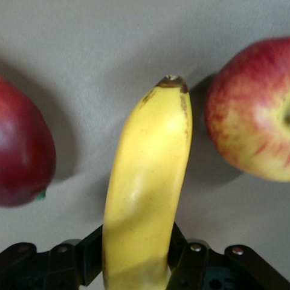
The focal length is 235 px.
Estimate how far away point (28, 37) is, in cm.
15.5
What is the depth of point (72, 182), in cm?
17.8
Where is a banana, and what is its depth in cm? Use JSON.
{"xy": [147, 199], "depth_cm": 10.8}
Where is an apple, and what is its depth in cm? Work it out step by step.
Pixel: (279, 109)
Opposite edges: (275, 38), (275, 180)
Size in the image = 180 - 38 = 142 px
Physical size ≈ 6.4 cm
Depth = focal length · physical size / size in the image = 235 · 6.4 / 142 = 10.6 cm
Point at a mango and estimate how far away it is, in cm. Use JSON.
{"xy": [2, 145], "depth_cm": 12.1}
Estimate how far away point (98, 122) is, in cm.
16.7
